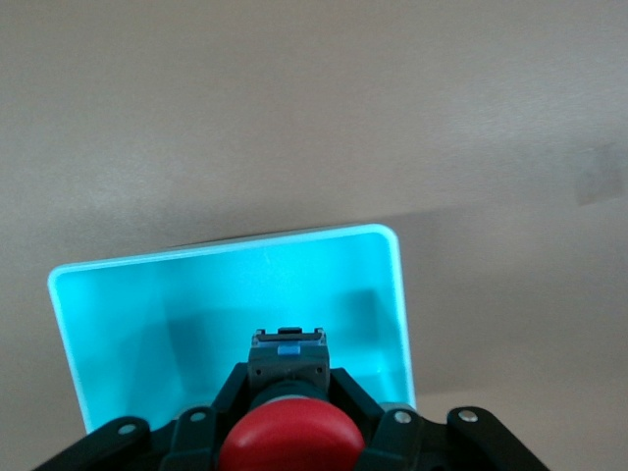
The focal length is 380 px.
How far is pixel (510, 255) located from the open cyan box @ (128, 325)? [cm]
21.1 centimeters.
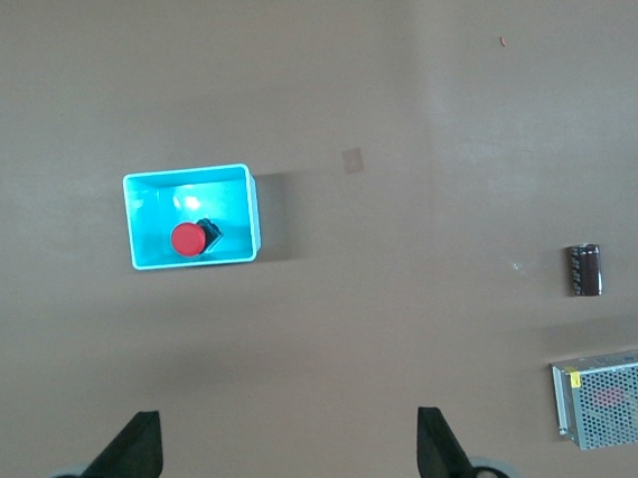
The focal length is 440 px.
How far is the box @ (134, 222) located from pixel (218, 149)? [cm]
13.9 centimeters.
